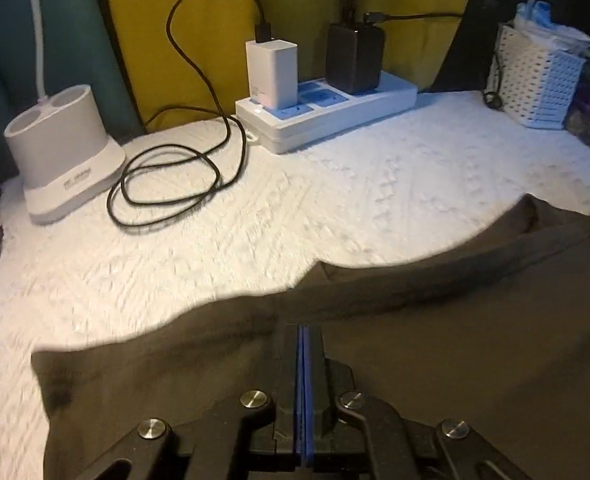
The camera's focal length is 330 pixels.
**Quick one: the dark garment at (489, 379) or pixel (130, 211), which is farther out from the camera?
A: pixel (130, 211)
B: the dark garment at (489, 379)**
A

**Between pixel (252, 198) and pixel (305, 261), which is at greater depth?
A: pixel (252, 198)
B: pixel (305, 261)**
A

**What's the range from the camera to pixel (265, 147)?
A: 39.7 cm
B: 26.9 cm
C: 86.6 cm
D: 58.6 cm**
B

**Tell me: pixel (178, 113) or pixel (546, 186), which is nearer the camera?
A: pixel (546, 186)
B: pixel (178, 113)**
A

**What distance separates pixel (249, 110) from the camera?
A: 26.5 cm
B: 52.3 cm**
A

